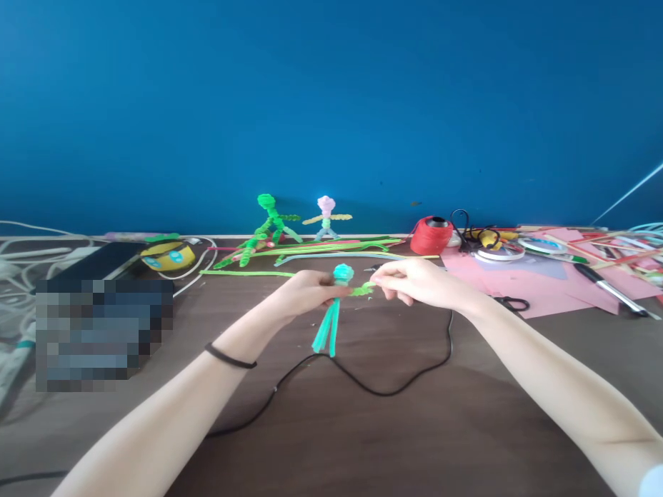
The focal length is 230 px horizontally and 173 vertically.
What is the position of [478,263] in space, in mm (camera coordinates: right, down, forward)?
(290, 40, 415)

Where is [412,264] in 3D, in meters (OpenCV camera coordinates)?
(0.089, 0.023, 0.237)

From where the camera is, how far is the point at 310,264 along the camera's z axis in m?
0.438

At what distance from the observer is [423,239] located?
42.3 cm

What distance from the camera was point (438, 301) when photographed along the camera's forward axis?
20.9 cm

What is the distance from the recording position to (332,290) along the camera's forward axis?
263 millimetres

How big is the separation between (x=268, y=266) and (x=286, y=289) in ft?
0.612

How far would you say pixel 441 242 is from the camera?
1.340ft

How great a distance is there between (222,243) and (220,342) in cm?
33.3

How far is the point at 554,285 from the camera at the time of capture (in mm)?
359

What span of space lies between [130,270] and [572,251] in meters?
0.835

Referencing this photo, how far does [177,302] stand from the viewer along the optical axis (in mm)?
377

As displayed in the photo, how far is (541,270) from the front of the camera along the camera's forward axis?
0.393 m

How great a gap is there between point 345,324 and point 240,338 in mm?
151

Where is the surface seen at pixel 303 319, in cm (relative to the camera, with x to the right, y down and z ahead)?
(-4.0, 14.0, 34.1)

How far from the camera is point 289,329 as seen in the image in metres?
0.328
